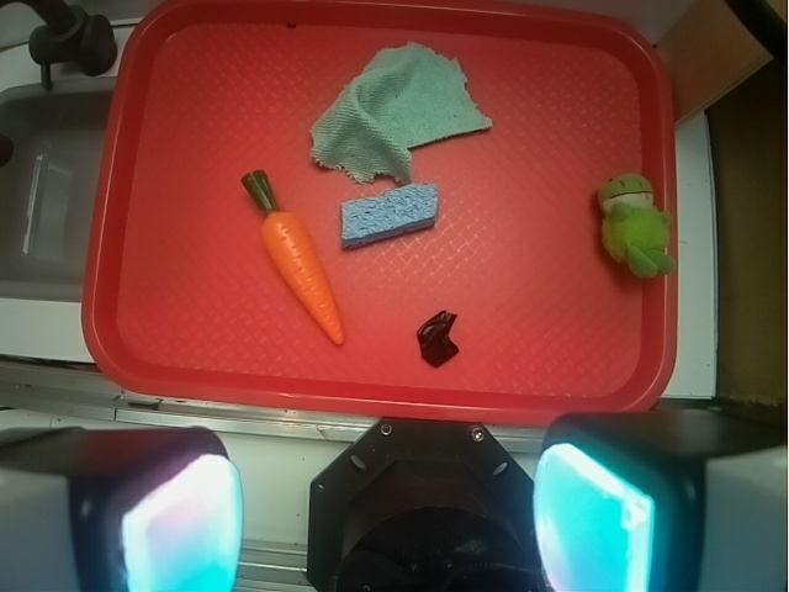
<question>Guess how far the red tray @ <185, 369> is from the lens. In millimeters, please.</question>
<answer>282</answer>
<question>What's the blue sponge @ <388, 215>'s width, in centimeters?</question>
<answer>2.9</answer>
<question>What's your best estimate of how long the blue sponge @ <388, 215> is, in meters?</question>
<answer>0.066</answer>
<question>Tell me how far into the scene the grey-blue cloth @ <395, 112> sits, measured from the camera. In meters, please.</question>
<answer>0.293</answer>
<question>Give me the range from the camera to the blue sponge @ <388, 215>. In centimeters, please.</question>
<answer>27.0</answer>
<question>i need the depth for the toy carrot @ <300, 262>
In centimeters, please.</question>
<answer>27.3</answer>
